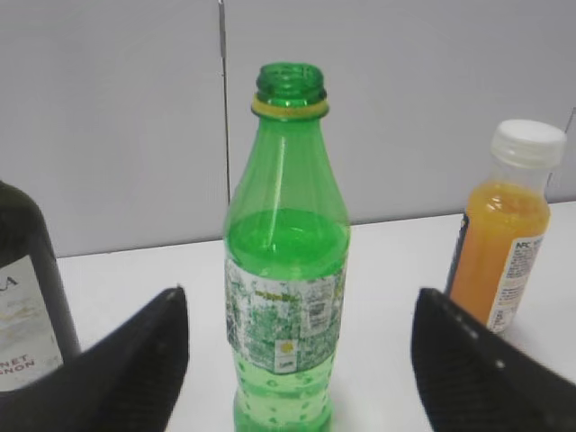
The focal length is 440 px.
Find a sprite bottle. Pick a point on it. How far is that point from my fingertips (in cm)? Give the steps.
Where the fingertips would meet: pixel (299, 322), depth ~ 12.0 cm
Sprite bottle: pixel (286, 236), depth ~ 19.6 cm
Forward = object depth - fingertip depth = 19.6 - 12.0 = 7.6 cm
Right of the fingertips ~ -0.4 cm
Down from the fingertips ~ -1.8 cm
Distance = sqrt(forward**2 + right**2 + down**2) = sqrt(7.6**2 + (-0.4)**2 + (-1.8)**2) = 7.8 cm
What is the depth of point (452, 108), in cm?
49.8
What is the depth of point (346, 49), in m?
0.435
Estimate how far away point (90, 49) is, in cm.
38.3
